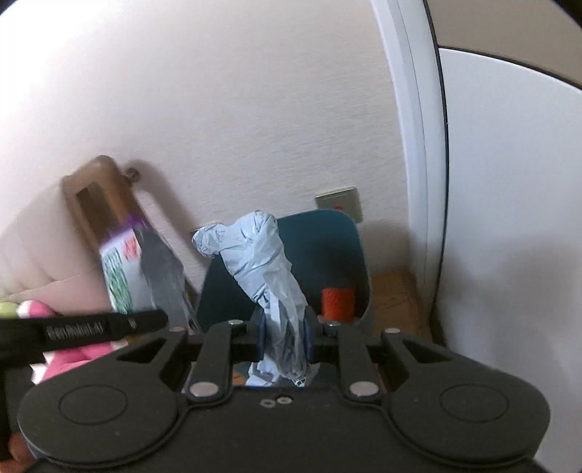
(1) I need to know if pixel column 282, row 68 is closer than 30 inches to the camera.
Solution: yes
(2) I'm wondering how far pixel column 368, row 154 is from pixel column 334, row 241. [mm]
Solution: 187 millimetres
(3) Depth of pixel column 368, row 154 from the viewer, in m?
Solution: 0.477 metres
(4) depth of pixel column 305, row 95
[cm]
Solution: 41.4 centimetres
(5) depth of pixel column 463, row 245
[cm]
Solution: 37.1 centimetres
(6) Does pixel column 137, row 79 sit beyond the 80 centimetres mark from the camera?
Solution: no
